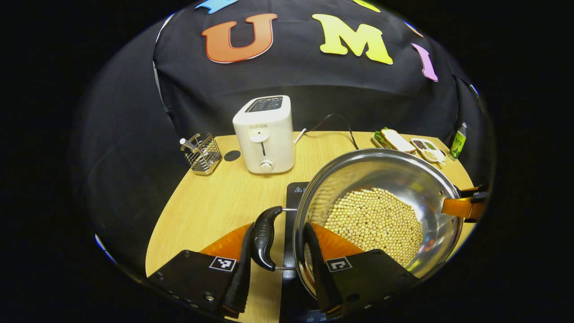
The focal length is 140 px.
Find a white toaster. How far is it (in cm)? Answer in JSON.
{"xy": [262, 120], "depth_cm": 24.0}
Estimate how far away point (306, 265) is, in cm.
8.6
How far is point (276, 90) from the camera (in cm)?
44.8
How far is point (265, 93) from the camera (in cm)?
45.4
